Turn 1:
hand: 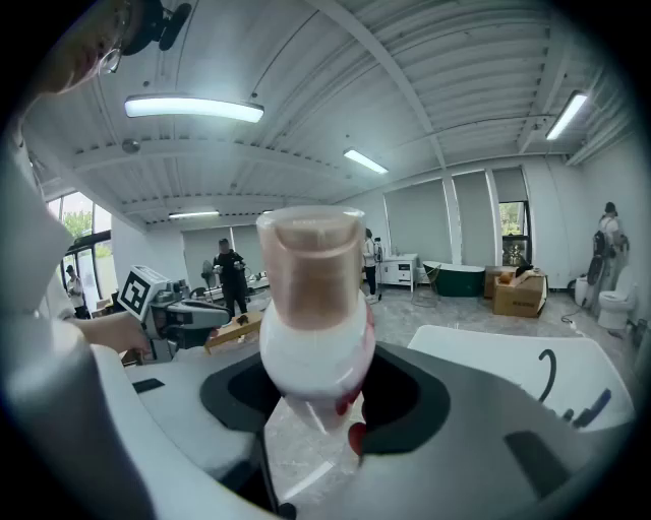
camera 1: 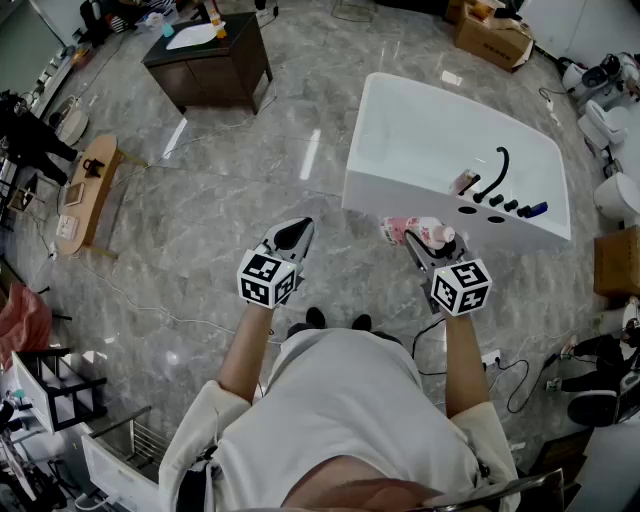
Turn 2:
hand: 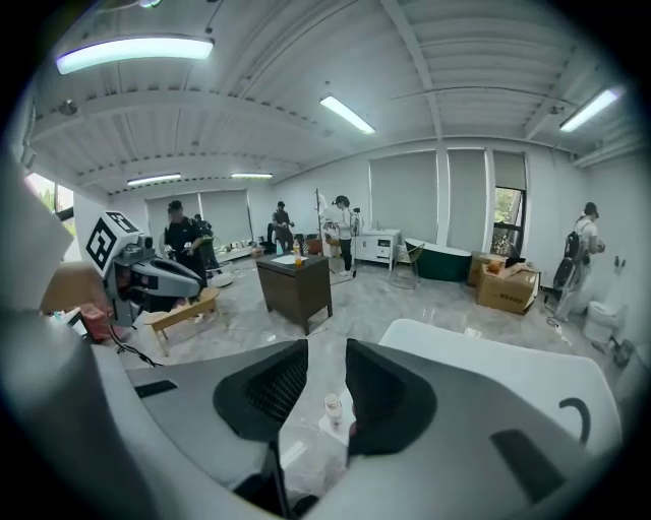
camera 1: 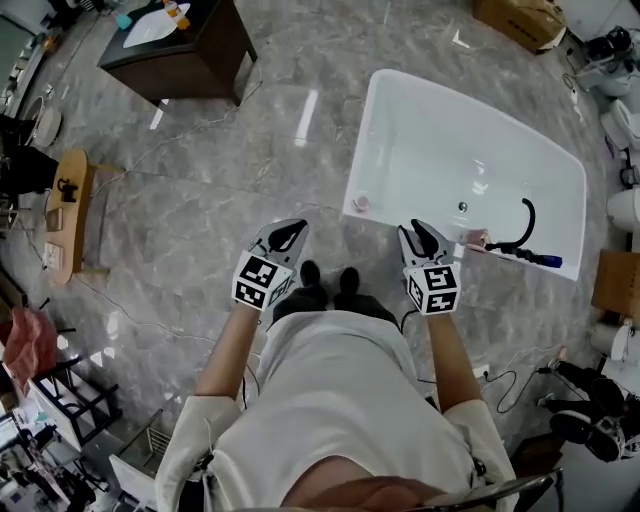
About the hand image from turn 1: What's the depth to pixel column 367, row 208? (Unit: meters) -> Looking through the camera, pixel column 367, row 208 is about 4.23 m away.
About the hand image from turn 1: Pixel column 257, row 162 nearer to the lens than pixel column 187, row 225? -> yes
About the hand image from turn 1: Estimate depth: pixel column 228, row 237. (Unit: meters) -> The picture puts pixel column 228, row 237 at a depth of 4.72 m.
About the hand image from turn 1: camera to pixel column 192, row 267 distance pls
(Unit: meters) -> From the lens, pixel column 192, row 267 is about 3.94 m away.
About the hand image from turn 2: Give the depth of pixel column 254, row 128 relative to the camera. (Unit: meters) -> The picture puts pixel column 254, row 128 at a depth of 1.98 m.
